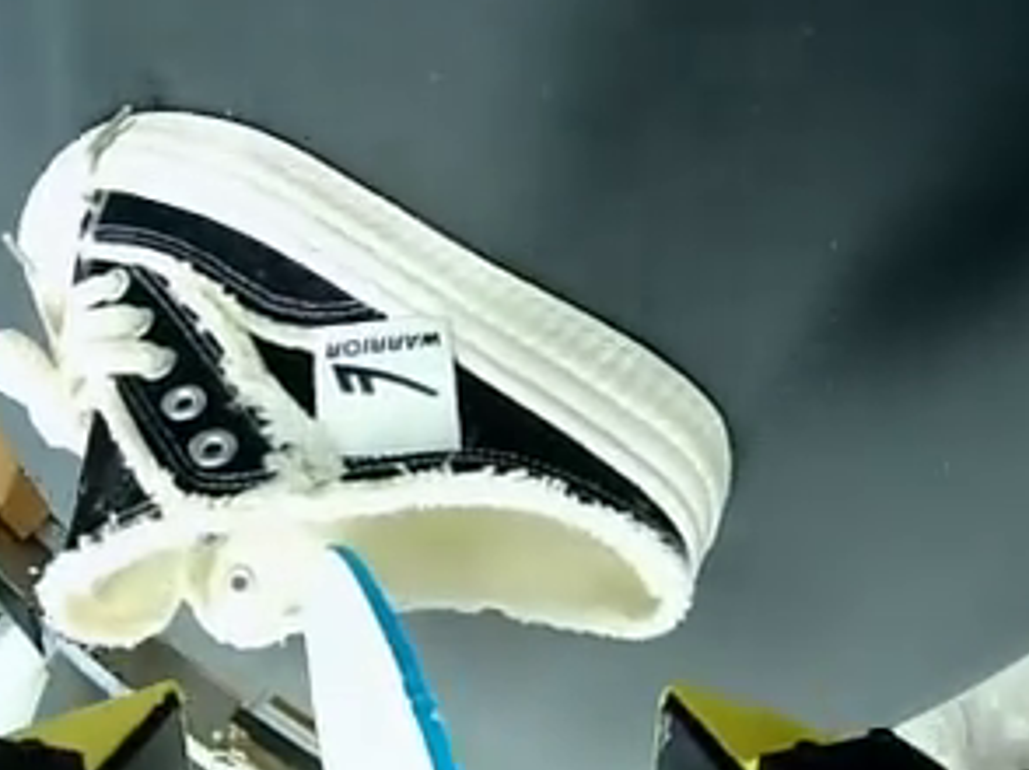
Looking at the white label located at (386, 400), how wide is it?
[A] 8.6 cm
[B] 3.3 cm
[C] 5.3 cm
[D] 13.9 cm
B

